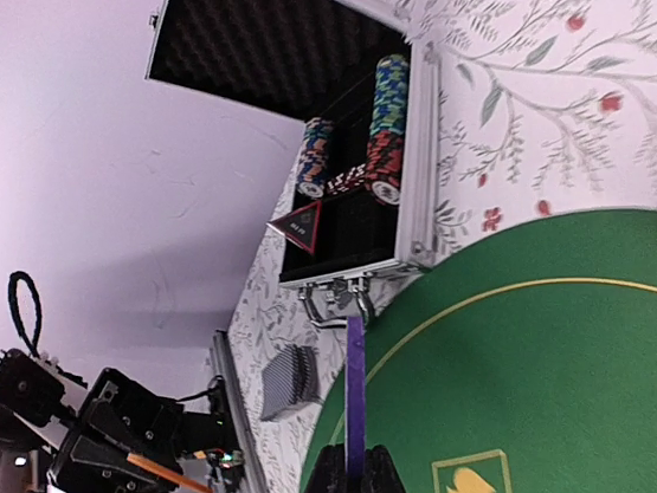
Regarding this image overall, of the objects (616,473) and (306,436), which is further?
(306,436)

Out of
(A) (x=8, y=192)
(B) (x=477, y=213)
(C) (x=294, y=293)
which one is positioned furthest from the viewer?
(A) (x=8, y=192)

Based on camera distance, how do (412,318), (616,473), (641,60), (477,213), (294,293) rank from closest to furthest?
1. (616,473)
2. (641,60)
3. (477,213)
4. (412,318)
5. (294,293)

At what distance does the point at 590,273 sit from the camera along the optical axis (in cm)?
16.9

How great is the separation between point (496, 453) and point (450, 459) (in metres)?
0.035

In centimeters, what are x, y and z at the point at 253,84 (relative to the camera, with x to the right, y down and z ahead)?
(-8.2, -17.7, 41.2)

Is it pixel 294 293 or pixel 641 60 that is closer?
pixel 641 60

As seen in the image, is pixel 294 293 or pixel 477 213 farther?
pixel 294 293

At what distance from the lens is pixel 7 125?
1.533 feet

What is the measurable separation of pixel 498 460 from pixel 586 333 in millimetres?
84

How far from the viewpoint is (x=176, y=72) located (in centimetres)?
38.3

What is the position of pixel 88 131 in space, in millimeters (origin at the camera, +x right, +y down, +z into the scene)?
(-367, -175, 525)

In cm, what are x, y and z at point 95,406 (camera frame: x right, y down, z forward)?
(-15.7, 10.5, 22.5)

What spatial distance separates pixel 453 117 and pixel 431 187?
6.3cm

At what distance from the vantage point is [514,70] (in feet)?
0.814

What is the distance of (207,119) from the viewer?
58.5 centimetres

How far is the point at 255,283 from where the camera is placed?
0.610m

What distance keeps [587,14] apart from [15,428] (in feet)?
1.680

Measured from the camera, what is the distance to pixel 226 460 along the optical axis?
0.500 m

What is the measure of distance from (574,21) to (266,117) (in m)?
0.487

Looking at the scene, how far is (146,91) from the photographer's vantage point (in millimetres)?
532

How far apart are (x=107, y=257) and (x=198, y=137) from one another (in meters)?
0.256

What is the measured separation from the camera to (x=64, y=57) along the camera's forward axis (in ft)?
1.519
